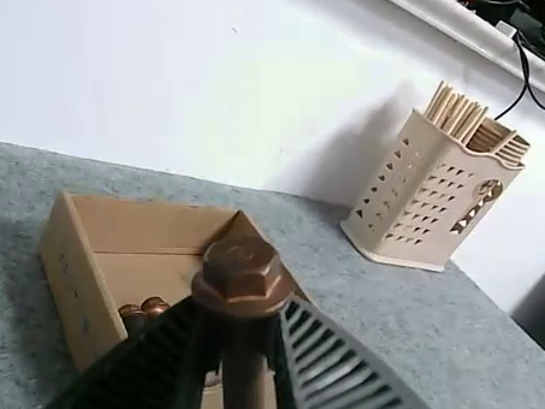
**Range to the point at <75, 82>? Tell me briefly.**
Approximately 0.470 meters.

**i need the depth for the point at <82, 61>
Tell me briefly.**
Somewhere near 0.462 meters.

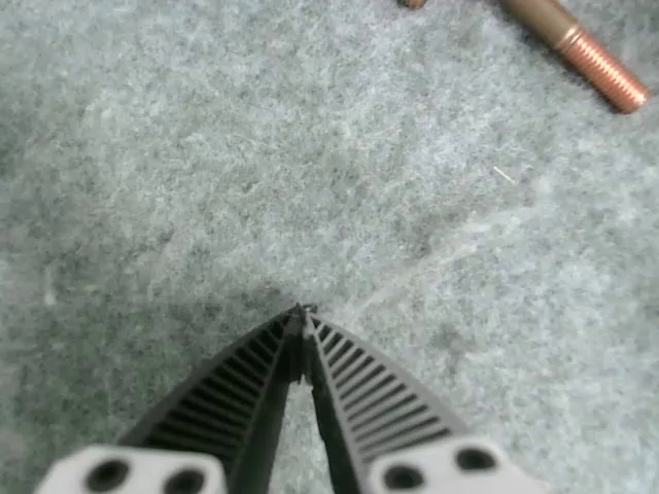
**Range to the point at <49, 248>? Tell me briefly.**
Approximately 0.138 meters.

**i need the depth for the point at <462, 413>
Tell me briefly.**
Somewhere near 0.131 meters.

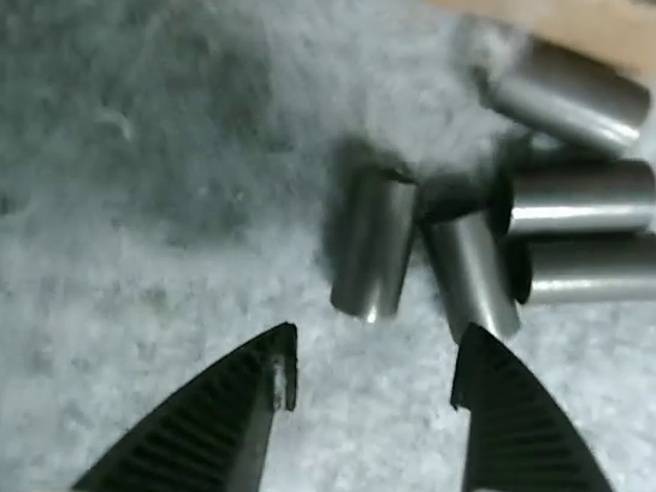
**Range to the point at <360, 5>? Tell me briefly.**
Approximately 0.130 meters.

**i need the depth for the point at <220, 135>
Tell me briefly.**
Somewhere near 0.136 meters.

